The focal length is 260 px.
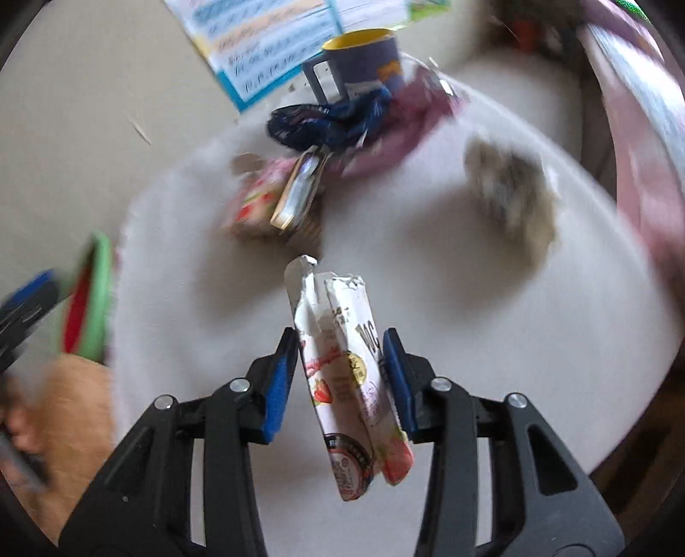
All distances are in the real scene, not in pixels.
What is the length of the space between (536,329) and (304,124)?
23.3 centimetres

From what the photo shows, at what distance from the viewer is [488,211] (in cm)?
16.6

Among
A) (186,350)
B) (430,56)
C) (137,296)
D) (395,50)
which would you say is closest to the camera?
(186,350)

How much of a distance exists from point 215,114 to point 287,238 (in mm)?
486

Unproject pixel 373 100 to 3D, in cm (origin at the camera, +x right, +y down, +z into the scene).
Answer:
(2.7, -13.4, 17.6)

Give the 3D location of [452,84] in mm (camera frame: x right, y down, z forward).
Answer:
(143, -234, 250)

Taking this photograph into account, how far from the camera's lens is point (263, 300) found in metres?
0.188

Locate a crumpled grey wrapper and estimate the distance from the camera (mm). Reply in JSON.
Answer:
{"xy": [510, 193], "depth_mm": 135}

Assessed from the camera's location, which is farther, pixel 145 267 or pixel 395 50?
pixel 145 267

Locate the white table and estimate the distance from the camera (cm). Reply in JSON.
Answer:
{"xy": [450, 300], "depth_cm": 14.9}

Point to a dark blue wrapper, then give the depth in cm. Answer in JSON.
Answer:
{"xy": [326, 124], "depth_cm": 19.8}

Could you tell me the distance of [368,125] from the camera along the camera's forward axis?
17.8 centimetres

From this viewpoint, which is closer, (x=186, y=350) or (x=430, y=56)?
(x=186, y=350)

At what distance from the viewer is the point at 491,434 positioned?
6.2 cm

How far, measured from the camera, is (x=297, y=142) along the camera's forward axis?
0.685 feet

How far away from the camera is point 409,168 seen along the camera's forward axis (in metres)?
0.204

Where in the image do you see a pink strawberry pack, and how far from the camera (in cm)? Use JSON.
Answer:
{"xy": [253, 206], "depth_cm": 18.2}

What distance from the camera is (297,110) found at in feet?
0.661

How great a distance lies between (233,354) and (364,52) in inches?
12.14

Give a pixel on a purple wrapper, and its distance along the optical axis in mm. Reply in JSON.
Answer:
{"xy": [407, 124], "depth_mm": 185}

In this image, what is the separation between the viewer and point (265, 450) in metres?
0.138

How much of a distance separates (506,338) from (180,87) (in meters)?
0.628
